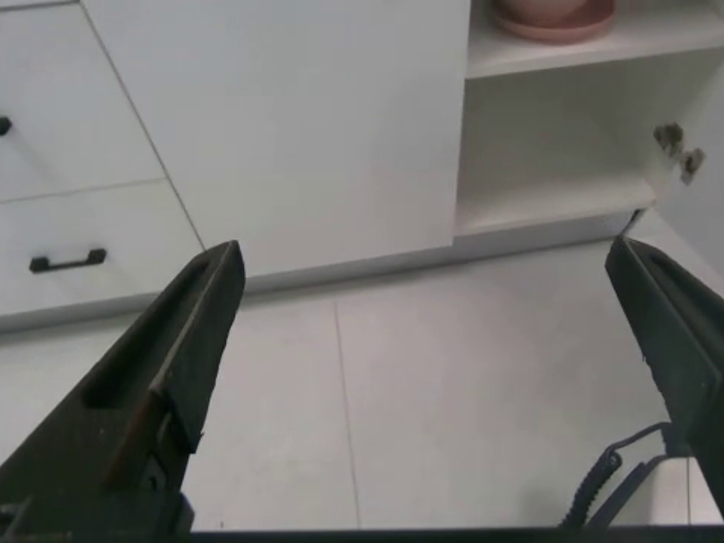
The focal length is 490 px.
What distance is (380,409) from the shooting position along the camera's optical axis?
2.504 ft

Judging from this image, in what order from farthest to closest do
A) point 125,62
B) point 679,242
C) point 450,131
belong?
point 679,242
point 450,131
point 125,62

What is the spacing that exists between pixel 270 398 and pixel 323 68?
1.625ft

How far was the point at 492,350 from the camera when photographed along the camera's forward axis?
812 mm

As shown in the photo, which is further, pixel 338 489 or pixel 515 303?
pixel 515 303

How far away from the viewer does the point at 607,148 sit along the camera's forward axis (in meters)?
0.926

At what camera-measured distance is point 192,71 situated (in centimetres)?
54.4

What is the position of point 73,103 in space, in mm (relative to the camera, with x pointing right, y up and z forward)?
(-312, 182, 555)

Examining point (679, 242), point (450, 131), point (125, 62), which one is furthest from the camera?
point (679, 242)

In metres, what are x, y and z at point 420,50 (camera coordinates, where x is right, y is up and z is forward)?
(0.066, 0.250, 0.561)

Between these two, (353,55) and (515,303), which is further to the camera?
(515,303)

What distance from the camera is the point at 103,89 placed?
547 millimetres

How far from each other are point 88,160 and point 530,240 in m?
0.720

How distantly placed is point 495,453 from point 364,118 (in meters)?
0.500

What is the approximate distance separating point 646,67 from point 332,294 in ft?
2.161

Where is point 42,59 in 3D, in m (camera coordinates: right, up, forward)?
(-0.319, 0.212, 0.516)

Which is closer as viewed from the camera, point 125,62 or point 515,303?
point 125,62

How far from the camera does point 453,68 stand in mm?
583

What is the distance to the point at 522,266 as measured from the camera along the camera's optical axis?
3.006 ft

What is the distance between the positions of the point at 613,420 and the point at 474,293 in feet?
0.993

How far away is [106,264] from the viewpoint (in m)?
0.750

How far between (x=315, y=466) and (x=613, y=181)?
69.9 centimetres

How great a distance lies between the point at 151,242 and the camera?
72.9cm
